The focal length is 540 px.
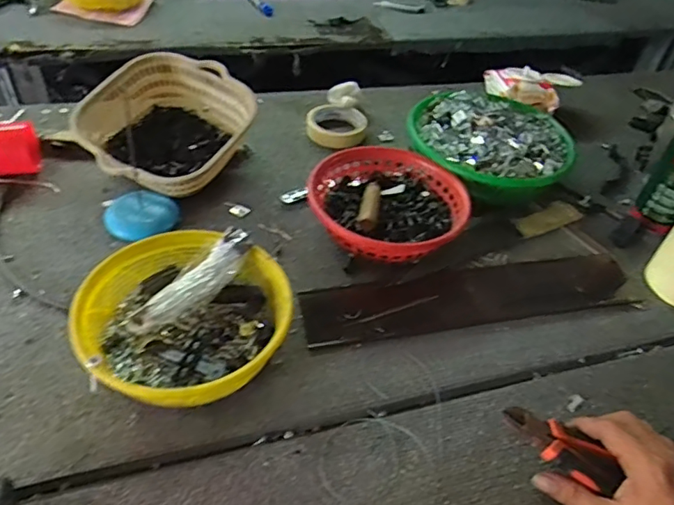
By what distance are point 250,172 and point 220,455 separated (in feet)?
1.425

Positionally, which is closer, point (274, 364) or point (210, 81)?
point (274, 364)

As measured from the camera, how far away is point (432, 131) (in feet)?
2.540

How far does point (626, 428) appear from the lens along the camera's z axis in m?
0.469

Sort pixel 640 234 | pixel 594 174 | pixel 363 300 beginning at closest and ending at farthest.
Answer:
1. pixel 363 300
2. pixel 640 234
3. pixel 594 174

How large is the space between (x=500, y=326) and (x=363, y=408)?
18.9 centimetres

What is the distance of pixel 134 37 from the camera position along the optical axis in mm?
1365

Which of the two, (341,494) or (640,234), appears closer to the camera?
(341,494)

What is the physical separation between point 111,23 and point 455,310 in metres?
1.276

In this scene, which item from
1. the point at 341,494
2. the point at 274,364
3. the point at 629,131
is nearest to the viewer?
the point at 341,494

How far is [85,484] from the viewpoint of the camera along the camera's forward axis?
1.463 feet

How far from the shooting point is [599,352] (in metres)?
0.599

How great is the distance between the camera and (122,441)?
0.474m

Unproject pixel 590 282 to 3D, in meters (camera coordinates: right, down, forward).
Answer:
(0.313, 0.037, 0.668)

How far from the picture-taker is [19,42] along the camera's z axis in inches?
49.95

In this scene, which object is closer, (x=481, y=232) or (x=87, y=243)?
(x=87, y=243)

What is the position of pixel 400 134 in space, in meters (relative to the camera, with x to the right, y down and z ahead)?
(0.104, -0.192, 0.883)

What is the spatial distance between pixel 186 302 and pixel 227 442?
14.1cm

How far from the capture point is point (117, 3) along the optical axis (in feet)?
4.720

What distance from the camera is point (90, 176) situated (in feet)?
2.450

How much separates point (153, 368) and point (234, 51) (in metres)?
1.083

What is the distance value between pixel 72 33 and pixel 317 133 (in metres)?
0.895

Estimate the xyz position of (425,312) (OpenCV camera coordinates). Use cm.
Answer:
(10.1, 6.9, 61.9)
